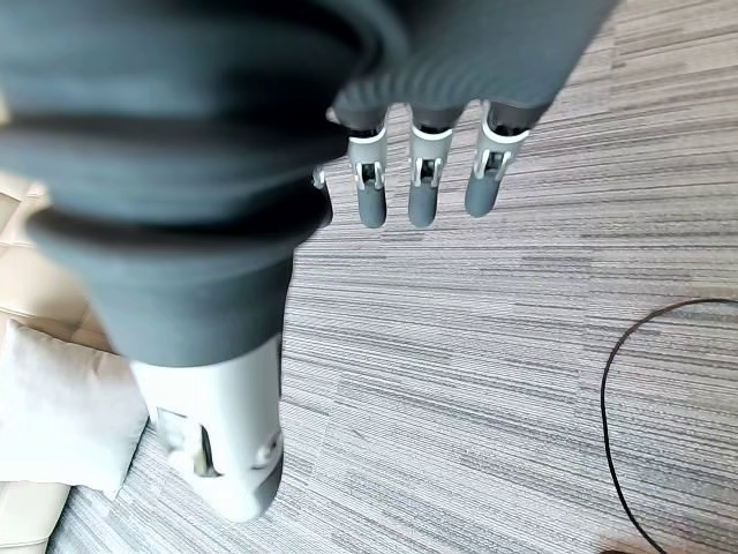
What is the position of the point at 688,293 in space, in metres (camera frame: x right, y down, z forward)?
(0.479, -0.002, 0.520)

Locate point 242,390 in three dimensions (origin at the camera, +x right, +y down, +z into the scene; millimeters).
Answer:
(-24, 21, 80)

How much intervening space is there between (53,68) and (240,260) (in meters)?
0.029

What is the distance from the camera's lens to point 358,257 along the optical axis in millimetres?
879

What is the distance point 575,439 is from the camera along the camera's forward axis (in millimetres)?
533

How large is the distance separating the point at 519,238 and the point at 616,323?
213 mm

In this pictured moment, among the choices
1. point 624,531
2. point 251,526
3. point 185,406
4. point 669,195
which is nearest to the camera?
point 185,406

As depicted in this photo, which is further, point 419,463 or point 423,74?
point 419,463

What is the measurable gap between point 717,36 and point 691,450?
2.245 ft

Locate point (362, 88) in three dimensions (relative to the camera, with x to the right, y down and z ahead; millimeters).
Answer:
(2, -38, 67)

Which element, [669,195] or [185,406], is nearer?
[185,406]

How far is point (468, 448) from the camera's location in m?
0.605

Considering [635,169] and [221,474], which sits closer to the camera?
[221,474]

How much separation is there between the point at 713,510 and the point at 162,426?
63.6 cm

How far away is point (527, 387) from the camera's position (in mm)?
590

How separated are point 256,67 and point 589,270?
68.3cm

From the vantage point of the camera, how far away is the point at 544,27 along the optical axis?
0.204 feet

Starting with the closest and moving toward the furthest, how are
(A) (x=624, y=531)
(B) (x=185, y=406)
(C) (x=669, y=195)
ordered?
(B) (x=185, y=406) < (A) (x=624, y=531) < (C) (x=669, y=195)

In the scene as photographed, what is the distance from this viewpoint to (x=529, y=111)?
11.0 centimetres

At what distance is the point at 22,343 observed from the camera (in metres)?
0.924

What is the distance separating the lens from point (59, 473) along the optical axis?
0.930 metres

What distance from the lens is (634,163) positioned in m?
0.609

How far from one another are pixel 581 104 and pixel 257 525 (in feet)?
3.484
